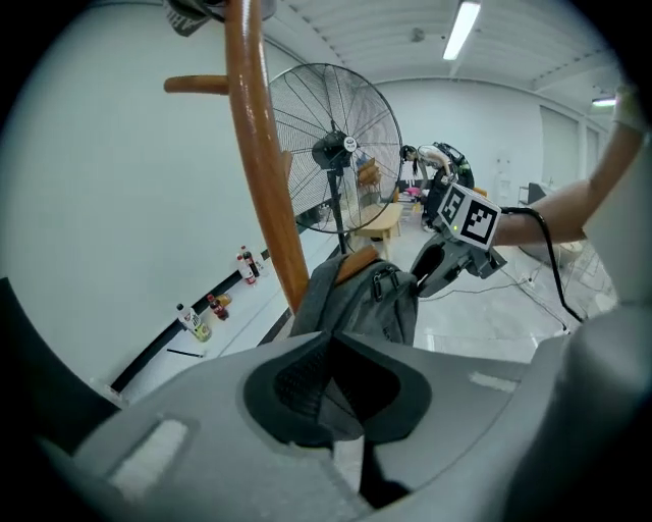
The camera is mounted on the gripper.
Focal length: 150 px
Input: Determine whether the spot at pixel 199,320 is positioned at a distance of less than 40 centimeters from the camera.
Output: no
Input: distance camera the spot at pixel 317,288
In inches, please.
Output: I'd say 6.0 inches.
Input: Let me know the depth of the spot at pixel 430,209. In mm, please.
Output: 2110 millimeters from the camera.
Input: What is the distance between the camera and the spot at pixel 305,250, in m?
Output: It's about 1.439 meters away.
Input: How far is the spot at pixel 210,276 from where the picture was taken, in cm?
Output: 78.6 centimeters, roughly.
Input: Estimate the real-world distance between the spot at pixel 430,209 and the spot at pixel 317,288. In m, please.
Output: Around 2.660 meters, point to point.
